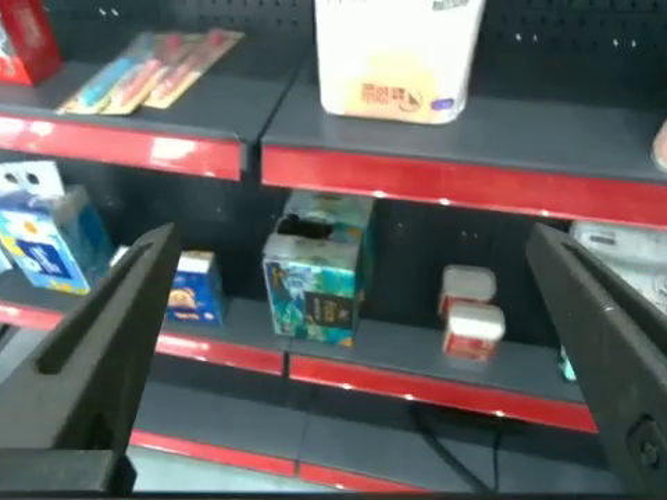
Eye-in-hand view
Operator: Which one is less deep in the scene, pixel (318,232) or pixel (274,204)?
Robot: Pixel (318,232).
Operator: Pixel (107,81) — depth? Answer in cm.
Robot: Around 53.4 cm.
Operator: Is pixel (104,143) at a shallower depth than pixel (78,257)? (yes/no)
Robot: Yes.
